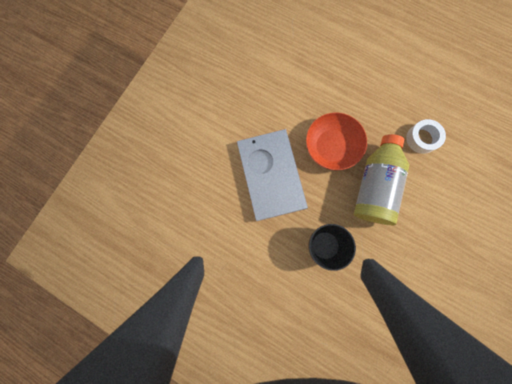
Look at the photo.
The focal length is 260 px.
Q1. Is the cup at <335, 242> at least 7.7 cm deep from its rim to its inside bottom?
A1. No

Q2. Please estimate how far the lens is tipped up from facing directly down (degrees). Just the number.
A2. 10

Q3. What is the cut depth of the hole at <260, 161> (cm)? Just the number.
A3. 0.7

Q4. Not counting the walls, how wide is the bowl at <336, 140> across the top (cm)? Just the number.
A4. 8.9

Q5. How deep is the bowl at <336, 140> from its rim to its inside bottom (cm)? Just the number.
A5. 2.3

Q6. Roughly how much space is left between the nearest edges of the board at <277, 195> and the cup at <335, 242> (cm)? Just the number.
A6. 3.4

